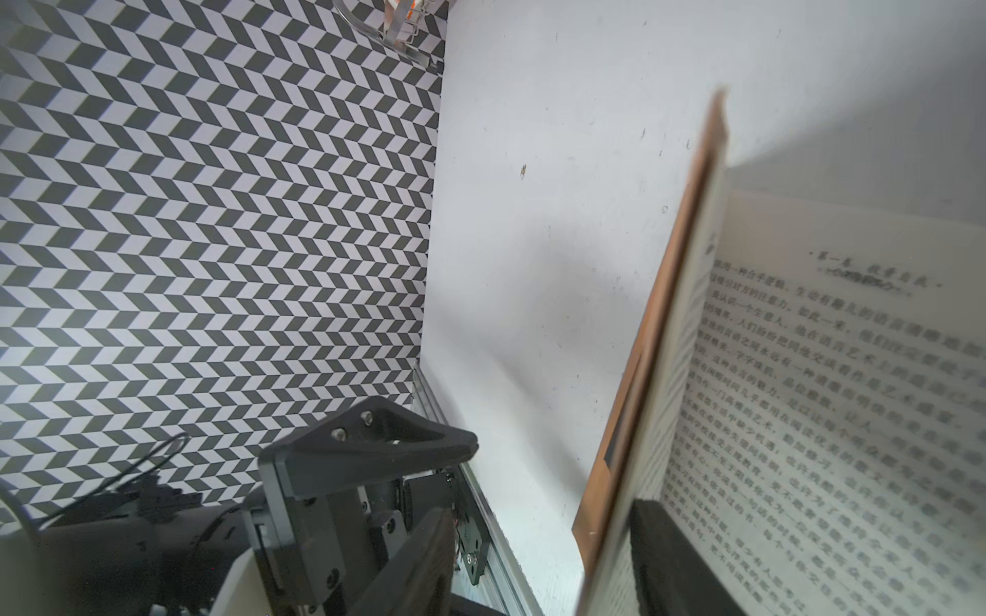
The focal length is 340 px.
Compared with the fingertips, the printed page near x=827, y=400 sits off to the side by 0.109 metres right.
The distance from the camera to the printed page near x=827, y=400 is 0.119 metres.
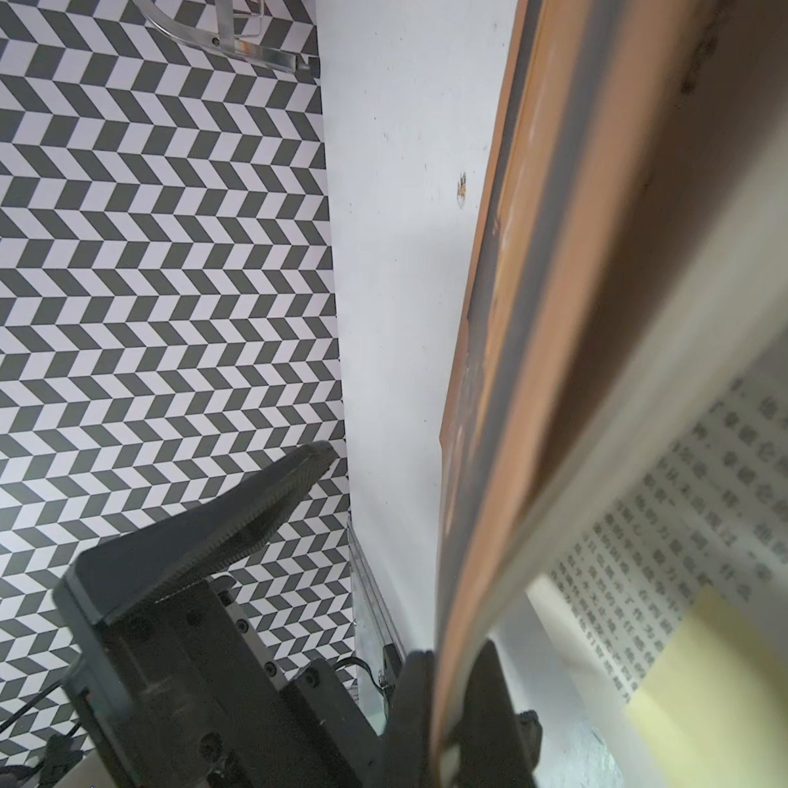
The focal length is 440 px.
Compared with the fingertips, the printed page near x=773, y=478 sits off to the side by 0.071 metres right.
The distance from the camera to the printed page near x=773, y=478 is 0.085 metres.
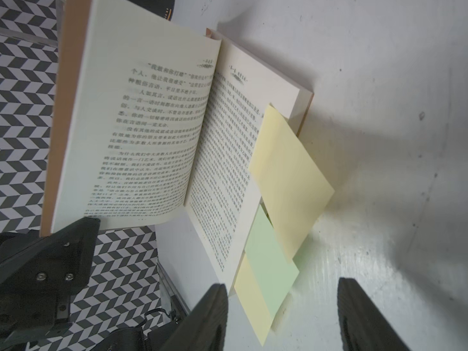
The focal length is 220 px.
Compared with the fingertips, the yellow note near x=290, y=178 sits off to the side by 0.016 metres right.
The distance from the camera to the green note near x=270, y=265 is 0.164 metres.
